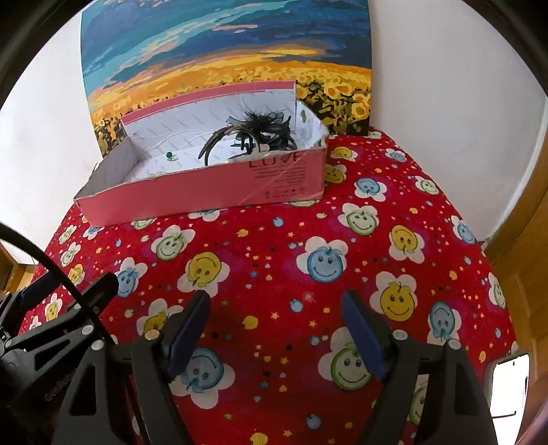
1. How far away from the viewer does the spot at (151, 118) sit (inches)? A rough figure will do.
Around 9 inches
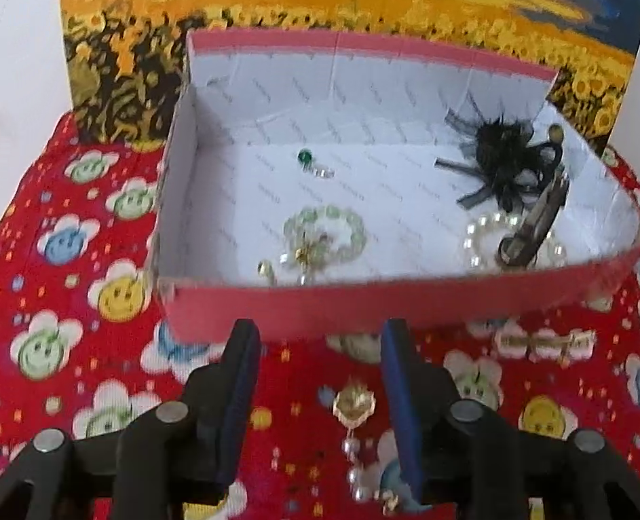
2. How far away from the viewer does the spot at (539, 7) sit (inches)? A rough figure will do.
Around 10 inches
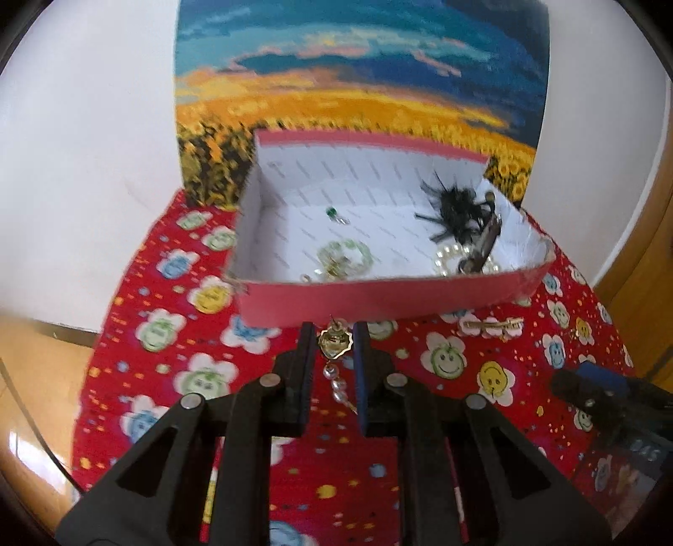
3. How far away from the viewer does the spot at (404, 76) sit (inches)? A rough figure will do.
Around 8 inches
